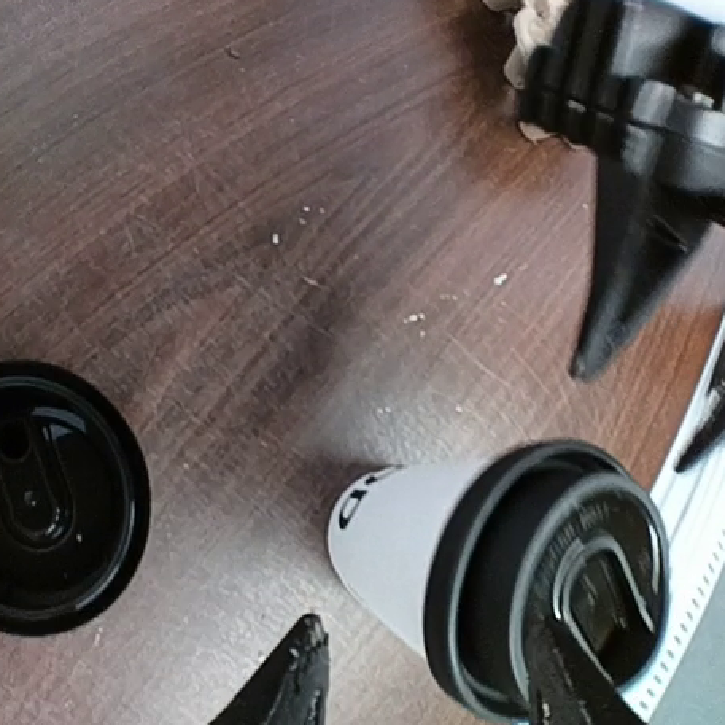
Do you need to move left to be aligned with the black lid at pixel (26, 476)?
Yes
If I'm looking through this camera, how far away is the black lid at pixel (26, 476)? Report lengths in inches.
5.8 inches
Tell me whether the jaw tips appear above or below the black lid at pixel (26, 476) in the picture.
Below
